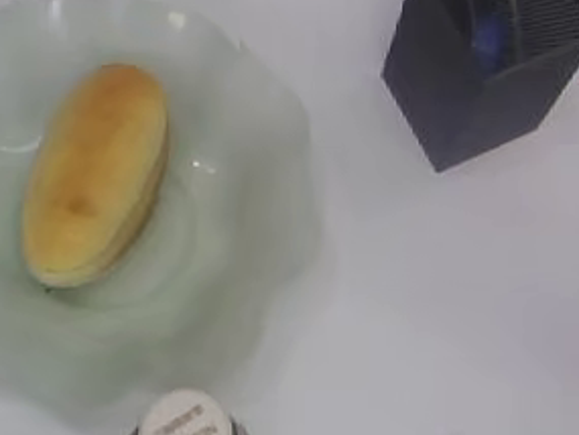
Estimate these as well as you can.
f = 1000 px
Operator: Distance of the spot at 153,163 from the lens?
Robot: Approx. 50.2 cm.
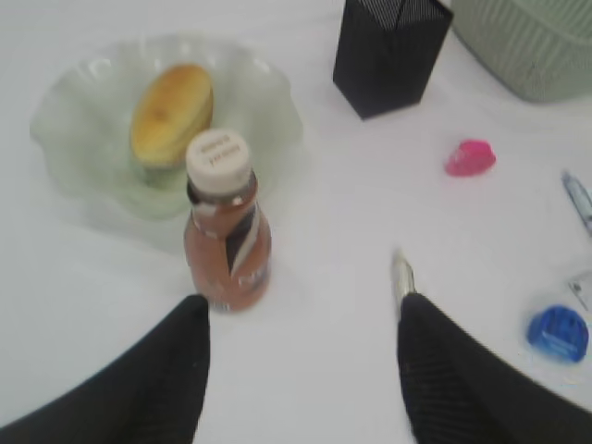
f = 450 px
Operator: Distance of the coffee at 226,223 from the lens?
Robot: Approx. 24.8 cm.
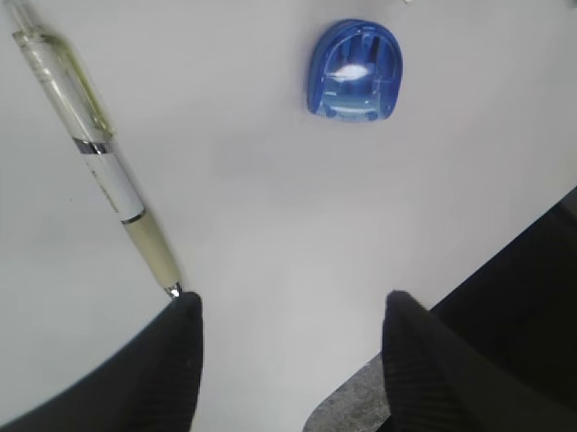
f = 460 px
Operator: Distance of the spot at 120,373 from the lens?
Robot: Approx. 8.2 cm.
